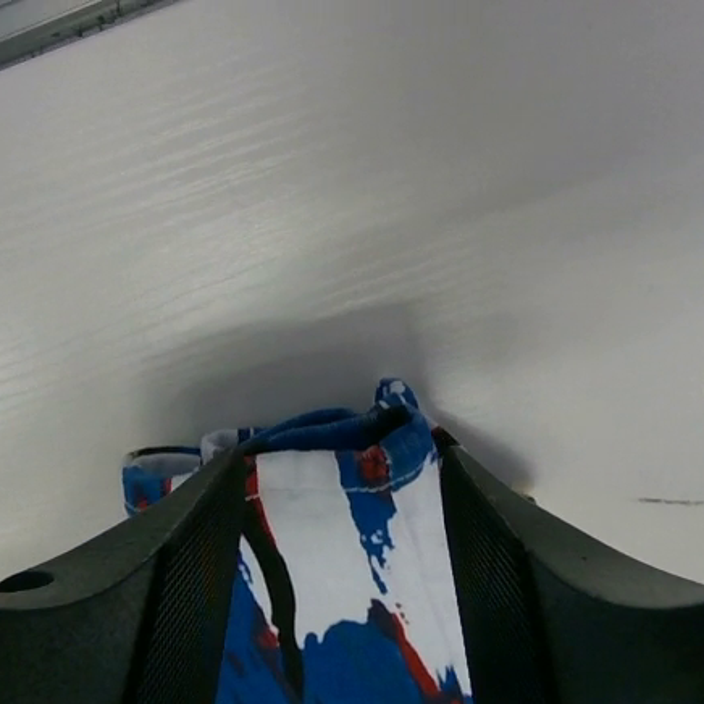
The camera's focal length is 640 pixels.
Work out how far the fabric @ (344, 669) is from the camera's viewpoint. Measure in m.
0.250
